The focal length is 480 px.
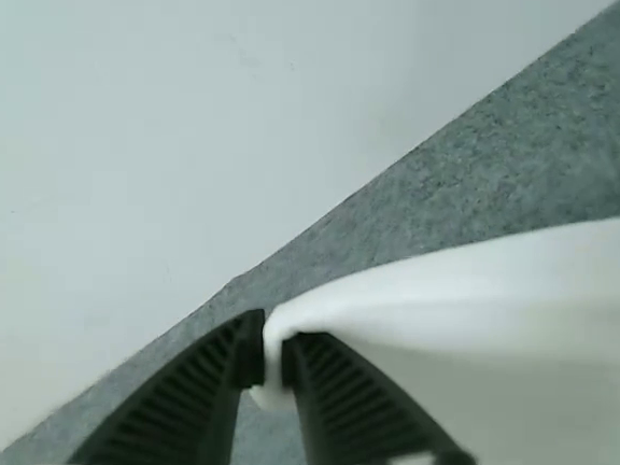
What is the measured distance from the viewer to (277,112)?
0.362 metres

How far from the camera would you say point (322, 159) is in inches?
15.61

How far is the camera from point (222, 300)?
0.447m

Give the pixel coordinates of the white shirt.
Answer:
(471, 337)

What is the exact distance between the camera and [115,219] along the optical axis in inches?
15.06

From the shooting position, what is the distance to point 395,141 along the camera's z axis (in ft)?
1.322

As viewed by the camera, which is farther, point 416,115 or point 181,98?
point 416,115

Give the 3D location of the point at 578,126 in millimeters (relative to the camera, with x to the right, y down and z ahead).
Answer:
(182, -72, 337)

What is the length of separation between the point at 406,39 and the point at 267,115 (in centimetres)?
11.3

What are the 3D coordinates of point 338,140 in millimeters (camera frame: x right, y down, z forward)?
(23, -73, 389)

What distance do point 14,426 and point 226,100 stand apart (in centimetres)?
42.2

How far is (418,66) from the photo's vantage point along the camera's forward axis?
369mm

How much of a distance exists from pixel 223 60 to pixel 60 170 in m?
0.142

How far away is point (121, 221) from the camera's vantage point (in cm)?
38.5

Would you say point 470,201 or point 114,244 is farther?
point 114,244

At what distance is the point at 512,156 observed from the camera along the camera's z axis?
1.160ft

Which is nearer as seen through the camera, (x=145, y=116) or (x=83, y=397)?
(x=145, y=116)

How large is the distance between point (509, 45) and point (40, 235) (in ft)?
1.278
